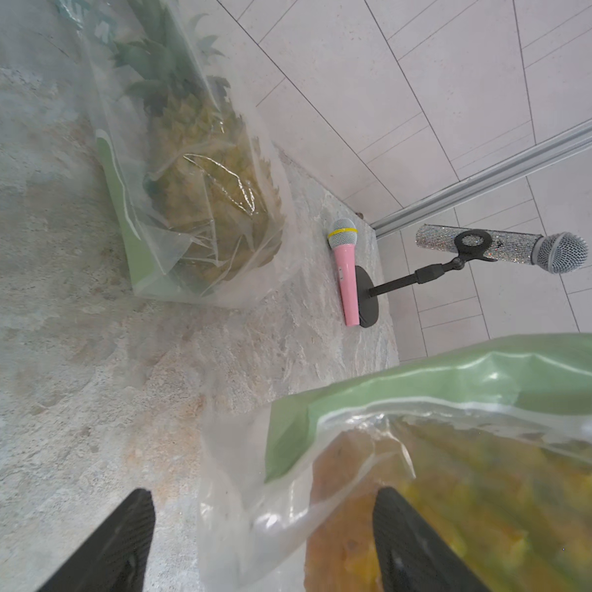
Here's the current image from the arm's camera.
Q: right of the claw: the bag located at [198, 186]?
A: No
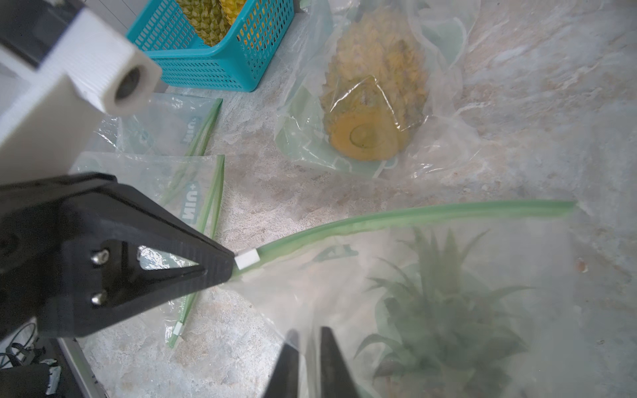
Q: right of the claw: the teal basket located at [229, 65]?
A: No
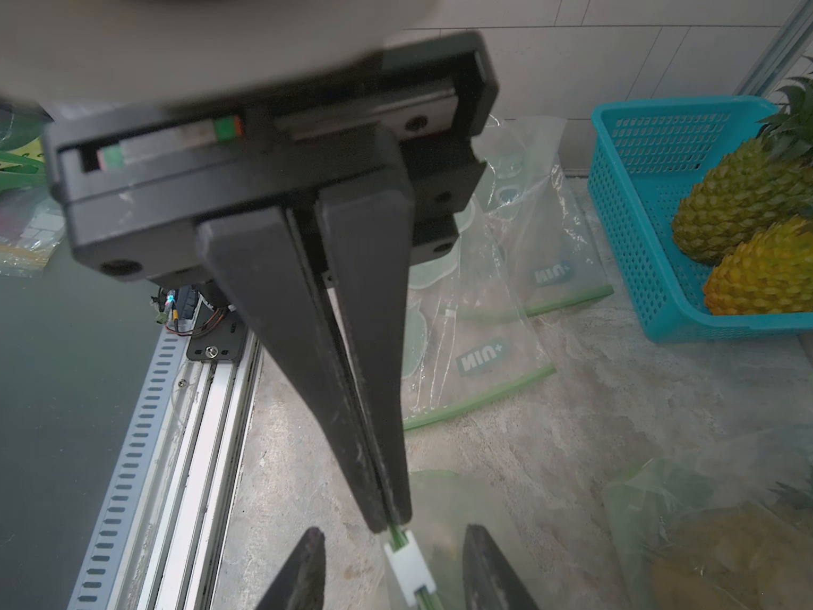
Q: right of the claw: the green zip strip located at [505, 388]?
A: Yes
